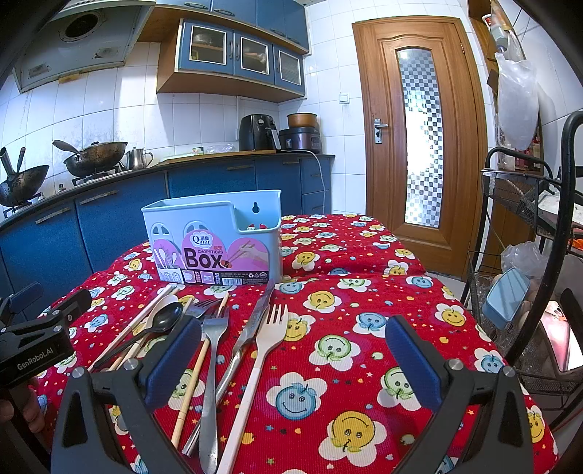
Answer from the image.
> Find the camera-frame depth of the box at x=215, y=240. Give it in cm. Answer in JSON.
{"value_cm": 25.3}
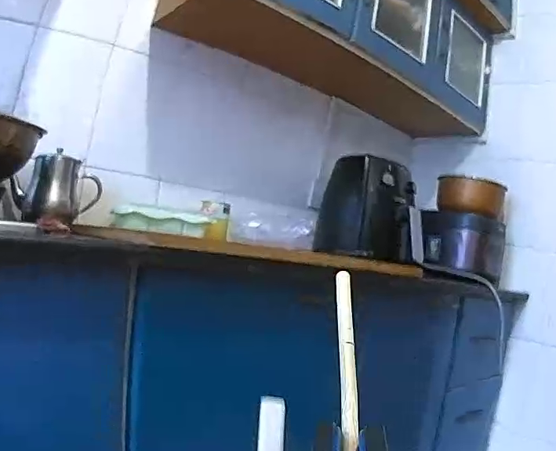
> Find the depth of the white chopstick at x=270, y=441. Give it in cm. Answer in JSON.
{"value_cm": 11.9}
